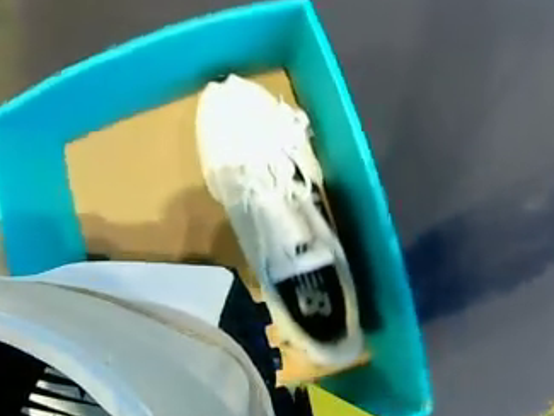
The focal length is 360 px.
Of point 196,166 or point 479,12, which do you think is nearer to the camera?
point 196,166

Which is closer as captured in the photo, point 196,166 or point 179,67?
point 179,67

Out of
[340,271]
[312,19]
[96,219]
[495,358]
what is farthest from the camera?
[495,358]

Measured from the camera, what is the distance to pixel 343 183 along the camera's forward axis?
12.61 inches

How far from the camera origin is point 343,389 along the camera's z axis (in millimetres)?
340

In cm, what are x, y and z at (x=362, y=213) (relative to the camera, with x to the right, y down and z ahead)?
(7.1, 0.4, 29.6)

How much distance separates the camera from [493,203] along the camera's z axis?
1.356 feet

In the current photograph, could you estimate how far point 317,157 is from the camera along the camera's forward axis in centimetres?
38.3

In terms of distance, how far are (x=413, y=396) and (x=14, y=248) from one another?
366mm

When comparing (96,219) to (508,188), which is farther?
(508,188)

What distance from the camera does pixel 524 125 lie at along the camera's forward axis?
1.393 ft

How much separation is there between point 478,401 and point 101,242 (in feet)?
1.767

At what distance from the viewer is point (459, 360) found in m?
0.400

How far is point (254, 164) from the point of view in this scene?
303 mm

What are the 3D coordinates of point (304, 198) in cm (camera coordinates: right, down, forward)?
(2.2, -0.8, 29.7)

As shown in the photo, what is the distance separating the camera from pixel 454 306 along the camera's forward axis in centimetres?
40.2

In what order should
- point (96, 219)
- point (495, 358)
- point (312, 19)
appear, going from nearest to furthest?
point (312, 19) < point (96, 219) < point (495, 358)

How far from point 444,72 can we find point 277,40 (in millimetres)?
241

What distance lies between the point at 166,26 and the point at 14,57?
23.3cm

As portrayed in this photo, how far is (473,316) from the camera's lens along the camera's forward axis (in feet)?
1.325

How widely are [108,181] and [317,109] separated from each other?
239 mm

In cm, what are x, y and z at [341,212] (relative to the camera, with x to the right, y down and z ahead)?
(6.5, 0.4, 35.6)

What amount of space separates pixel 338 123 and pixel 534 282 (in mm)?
383
